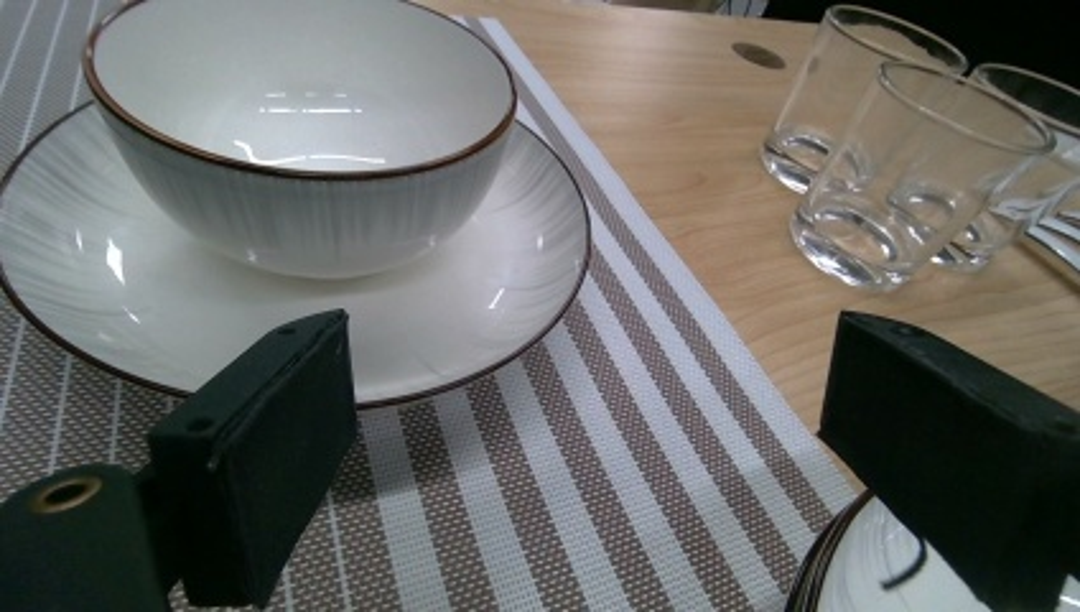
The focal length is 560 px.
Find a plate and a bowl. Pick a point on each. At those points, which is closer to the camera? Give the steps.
Plate: pixel (143, 302), depth ≈ 17.3 cm
Bowl: pixel (309, 118), depth ≈ 20.0 cm
Compare the depths: 17.3 < 20.0
Closer to the camera: plate
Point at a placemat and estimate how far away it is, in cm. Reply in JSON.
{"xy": [610, 480], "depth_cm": 17.1}
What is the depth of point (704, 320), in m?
0.230
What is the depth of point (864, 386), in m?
0.088
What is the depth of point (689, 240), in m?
0.266
